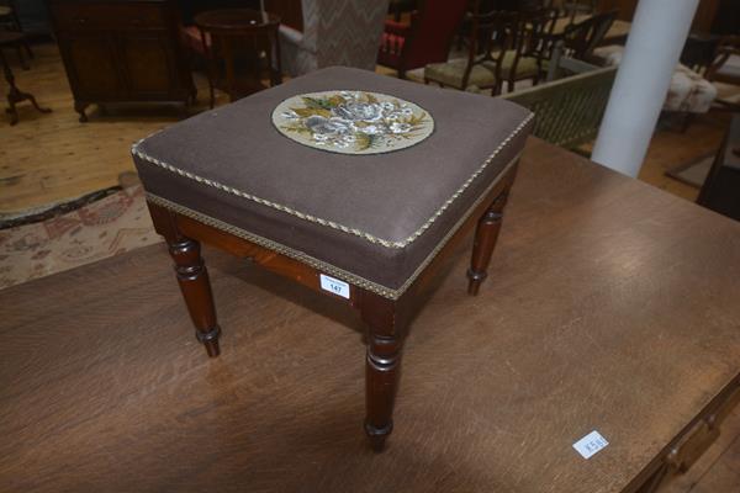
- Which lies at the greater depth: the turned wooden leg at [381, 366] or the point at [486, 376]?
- The point at [486, 376] is further away.
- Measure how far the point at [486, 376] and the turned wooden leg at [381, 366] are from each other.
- Around 318 mm.
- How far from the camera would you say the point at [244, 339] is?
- Around 1151 mm.
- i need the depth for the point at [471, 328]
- Depth: 1193 mm.
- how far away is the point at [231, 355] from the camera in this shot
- That's 1119 mm.
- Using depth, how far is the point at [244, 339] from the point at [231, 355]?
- 44 mm
